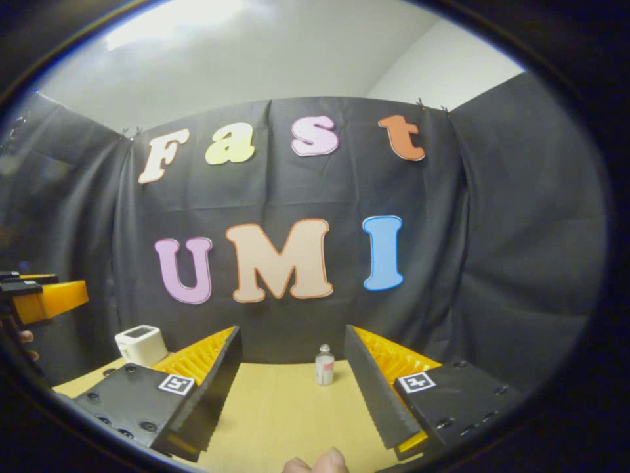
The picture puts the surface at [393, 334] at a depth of 76.7 cm.
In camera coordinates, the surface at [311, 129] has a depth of 80.1 cm.
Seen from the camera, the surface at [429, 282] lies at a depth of 78.9 cm.
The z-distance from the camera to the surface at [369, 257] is 77.5 cm.
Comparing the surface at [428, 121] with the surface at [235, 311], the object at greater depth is the surface at [428, 121].
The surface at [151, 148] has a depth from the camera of 74.2 cm.
